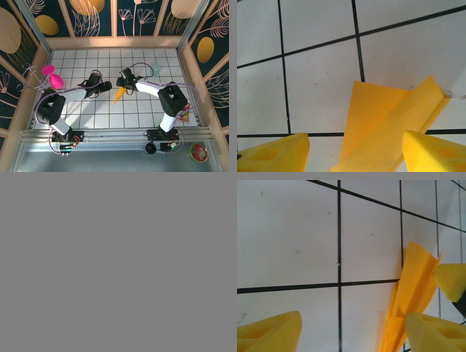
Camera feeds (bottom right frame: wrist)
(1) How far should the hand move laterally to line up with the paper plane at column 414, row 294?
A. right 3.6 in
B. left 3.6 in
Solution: A.
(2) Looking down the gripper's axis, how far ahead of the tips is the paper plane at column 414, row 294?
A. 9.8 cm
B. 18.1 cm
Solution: A.
